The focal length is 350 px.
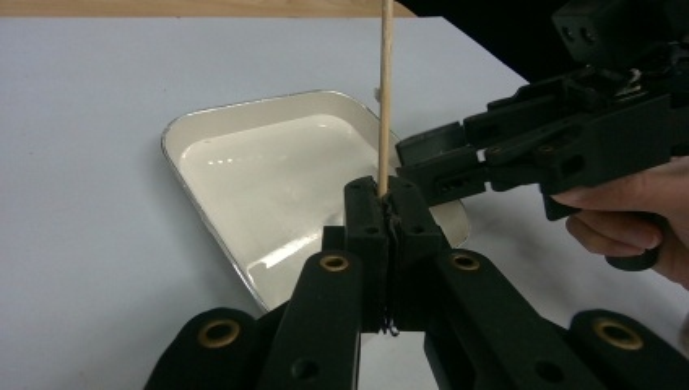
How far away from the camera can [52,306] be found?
0.140 metres

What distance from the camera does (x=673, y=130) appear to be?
14.3 centimetres

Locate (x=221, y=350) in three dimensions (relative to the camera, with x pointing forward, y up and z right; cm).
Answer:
(5.4, -2.4, -1.9)

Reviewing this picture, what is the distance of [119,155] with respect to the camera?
0.195 meters

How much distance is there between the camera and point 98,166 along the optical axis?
0.187 meters

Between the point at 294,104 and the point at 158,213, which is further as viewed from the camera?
the point at 294,104

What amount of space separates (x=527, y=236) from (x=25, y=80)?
1.138 feet

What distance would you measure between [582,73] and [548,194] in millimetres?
91

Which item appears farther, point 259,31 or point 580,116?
point 259,31

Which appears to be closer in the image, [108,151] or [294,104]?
[108,151]

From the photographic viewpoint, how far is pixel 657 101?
13.9cm

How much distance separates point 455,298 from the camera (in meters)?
0.062

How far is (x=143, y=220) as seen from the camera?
0.576 ft

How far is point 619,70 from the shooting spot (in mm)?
161

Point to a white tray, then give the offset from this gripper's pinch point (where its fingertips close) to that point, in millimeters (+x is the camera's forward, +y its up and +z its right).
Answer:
(174, 153), offset (86, 31, -106)

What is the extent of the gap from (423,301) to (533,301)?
7.31 inches

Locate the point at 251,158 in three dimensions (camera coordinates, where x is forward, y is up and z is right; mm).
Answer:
(223, 23, -59)

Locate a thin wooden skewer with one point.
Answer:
(387, 98)
